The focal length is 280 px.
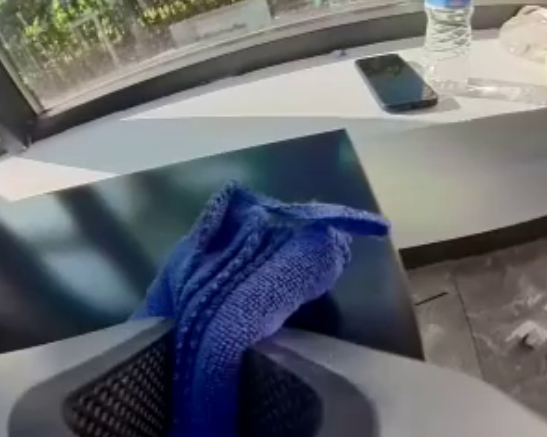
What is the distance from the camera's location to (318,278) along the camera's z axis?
10.0 centimetres

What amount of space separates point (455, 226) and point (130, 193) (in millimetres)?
563

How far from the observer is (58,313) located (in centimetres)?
14.2

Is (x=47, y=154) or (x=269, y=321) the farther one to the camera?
(x=47, y=154)

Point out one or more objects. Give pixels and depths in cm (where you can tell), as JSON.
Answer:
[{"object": "white window sill", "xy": [340, 119]}, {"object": "phone", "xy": [395, 82], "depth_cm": 39.5}, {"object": "cloth", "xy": [228, 313], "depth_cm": 8.9}]

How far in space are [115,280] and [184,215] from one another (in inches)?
2.39

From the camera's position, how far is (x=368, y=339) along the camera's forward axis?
11.5 cm

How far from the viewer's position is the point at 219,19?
1.798 feet

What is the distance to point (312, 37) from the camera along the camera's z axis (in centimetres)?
51.9

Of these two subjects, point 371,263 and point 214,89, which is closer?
point 371,263

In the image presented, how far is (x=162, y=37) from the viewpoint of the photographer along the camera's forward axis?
1.827ft

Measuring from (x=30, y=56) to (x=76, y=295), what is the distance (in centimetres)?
80.4

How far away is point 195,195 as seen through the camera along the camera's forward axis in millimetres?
188

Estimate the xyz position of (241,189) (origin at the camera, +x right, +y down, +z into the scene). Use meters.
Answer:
(-0.013, -0.012, 0.114)

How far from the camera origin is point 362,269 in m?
0.136

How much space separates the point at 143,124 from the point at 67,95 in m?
0.373

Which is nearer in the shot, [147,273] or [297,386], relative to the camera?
[297,386]

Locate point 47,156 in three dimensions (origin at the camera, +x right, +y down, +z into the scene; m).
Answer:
(-0.541, -0.142, 0.526)
